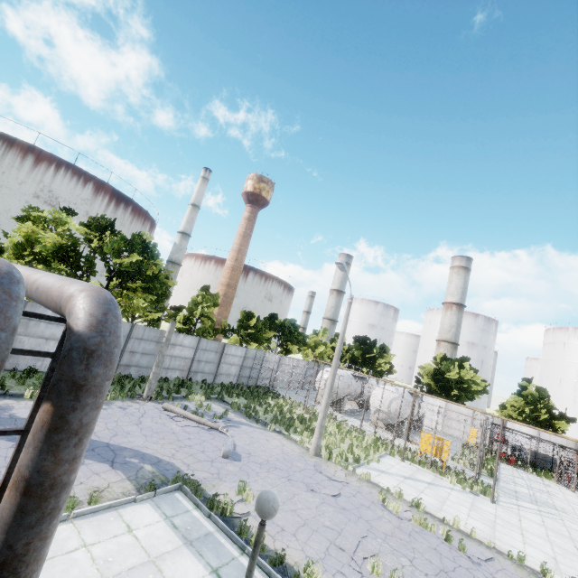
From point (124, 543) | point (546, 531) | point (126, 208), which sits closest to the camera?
point (124, 543)

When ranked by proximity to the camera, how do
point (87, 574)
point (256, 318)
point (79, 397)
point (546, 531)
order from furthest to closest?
point (256, 318) > point (546, 531) > point (87, 574) > point (79, 397)

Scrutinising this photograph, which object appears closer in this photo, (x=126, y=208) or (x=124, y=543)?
(x=124, y=543)

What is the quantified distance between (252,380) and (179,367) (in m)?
9.07

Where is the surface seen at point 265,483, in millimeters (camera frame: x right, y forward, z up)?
(-915, 11047, -7439)

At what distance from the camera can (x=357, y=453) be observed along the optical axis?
677 inches

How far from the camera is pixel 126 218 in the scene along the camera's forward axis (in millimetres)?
77812

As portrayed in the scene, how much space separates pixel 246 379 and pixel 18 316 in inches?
1096

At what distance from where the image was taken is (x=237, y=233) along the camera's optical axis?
70.6 m

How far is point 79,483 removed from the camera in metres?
8.16

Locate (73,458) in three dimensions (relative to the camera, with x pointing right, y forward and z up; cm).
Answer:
(-236, 316, -185)

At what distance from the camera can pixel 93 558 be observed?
6023mm

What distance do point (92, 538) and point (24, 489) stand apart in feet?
17.5

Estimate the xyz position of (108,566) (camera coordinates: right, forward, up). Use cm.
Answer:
(-370, 594, -571)

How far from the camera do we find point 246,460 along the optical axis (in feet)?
41.3

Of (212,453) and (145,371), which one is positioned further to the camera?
(145,371)

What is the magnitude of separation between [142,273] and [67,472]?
18.2 m

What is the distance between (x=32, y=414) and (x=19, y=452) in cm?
49

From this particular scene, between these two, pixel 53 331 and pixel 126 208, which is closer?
pixel 53 331

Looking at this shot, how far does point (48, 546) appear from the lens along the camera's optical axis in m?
3.12

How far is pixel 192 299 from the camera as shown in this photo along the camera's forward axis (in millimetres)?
29094

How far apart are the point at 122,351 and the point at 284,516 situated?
15.3m

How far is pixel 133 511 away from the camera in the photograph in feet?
25.2
